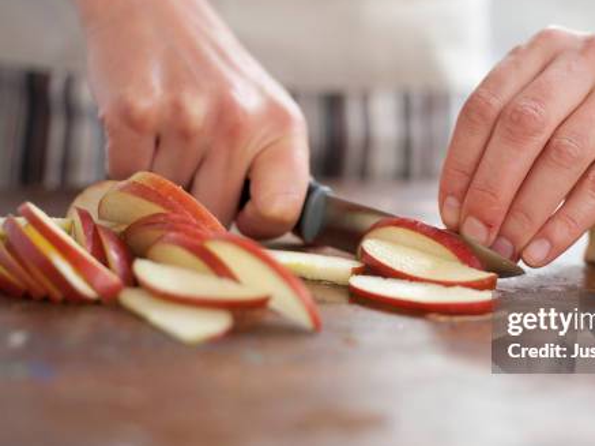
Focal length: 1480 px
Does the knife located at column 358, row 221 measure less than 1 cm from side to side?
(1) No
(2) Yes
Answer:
(1)
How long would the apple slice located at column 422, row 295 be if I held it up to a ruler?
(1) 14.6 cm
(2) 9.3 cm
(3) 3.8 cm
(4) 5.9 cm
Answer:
(4)
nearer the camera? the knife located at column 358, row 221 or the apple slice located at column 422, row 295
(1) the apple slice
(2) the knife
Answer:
(1)
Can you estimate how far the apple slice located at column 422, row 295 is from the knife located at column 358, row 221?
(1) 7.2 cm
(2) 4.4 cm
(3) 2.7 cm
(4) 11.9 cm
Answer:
(4)
